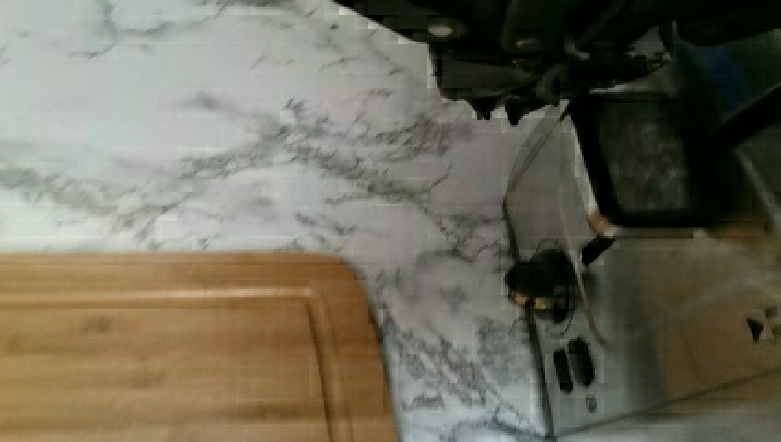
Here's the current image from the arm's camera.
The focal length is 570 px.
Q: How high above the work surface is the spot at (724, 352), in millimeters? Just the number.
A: 125
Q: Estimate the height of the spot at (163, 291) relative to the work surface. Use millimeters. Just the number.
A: 17
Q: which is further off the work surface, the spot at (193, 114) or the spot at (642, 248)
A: spot at (642, 248)
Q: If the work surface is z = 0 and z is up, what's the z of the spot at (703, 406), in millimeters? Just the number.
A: 111
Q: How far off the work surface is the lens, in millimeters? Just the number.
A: 249
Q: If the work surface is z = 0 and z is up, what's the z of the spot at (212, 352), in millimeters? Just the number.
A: 17
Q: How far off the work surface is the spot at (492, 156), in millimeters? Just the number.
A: 0
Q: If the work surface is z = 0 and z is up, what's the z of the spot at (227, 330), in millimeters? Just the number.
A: 17
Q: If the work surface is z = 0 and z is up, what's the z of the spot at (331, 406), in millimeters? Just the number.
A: 16
